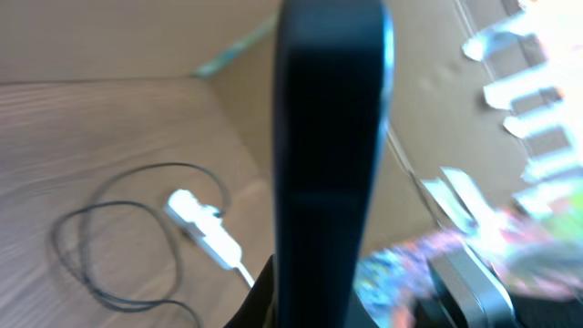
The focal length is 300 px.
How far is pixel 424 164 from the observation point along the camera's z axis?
0.914m

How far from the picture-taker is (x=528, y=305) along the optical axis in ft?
0.472

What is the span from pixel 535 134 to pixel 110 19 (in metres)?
1.042

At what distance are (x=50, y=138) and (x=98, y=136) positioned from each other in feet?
0.269

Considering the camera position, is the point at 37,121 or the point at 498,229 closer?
the point at 37,121

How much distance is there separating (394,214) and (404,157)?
19.9 centimetres

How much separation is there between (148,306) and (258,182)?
1.765 feet

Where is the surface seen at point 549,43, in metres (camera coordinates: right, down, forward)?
(0.666, -0.314, 0.759)

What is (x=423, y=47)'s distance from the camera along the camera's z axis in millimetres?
821

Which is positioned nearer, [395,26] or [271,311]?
[271,311]

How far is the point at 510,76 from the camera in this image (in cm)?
79.7

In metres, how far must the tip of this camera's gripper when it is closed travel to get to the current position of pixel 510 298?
0.124

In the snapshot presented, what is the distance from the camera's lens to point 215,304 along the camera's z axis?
0.592 m

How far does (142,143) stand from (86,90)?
0.137m

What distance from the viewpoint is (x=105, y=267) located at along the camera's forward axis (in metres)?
0.444

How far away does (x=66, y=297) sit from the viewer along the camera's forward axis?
0.386 meters

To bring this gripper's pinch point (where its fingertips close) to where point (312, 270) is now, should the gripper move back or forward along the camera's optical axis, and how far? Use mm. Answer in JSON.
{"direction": "back", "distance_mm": 40}

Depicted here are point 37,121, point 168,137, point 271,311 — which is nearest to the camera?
point 271,311

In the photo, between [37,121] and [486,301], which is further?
[37,121]

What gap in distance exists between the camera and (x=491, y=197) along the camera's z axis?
2.954 ft

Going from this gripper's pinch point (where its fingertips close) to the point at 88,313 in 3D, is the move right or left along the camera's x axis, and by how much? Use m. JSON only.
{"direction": "left", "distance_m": 0.277}

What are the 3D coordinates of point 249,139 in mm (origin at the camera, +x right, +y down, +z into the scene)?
(-146, -83, 1001)

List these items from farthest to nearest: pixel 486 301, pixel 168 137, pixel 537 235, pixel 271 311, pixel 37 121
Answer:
1. pixel 537 235
2. pixel 168 137
3. pixel 37 121
4. pixel 486 301
5. pixel 271 311

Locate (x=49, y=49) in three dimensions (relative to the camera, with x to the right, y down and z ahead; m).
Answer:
(-0.359, -0.170, 0.433)

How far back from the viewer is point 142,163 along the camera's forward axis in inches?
23.47

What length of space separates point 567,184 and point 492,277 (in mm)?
978

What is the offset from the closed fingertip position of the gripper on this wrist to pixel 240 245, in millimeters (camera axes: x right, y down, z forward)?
(-129, 171, 654)
